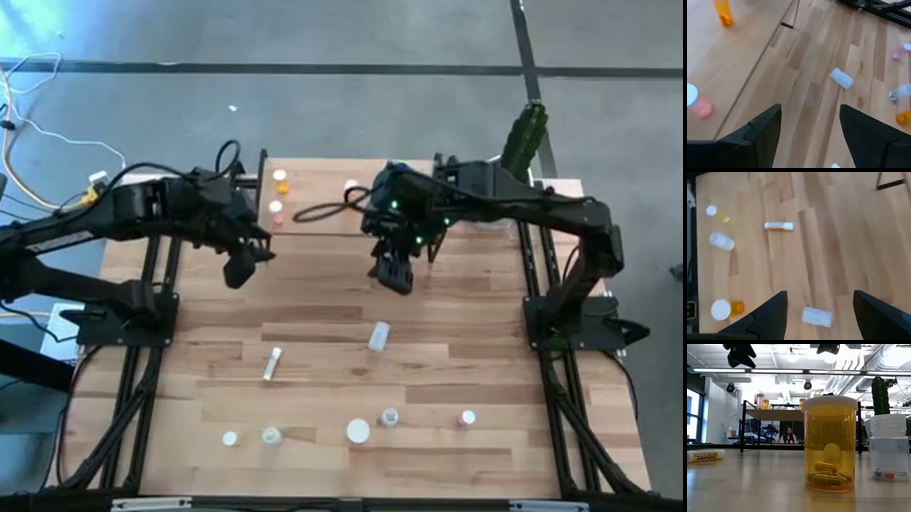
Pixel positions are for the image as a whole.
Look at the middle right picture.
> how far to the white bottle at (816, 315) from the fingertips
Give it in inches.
10.5
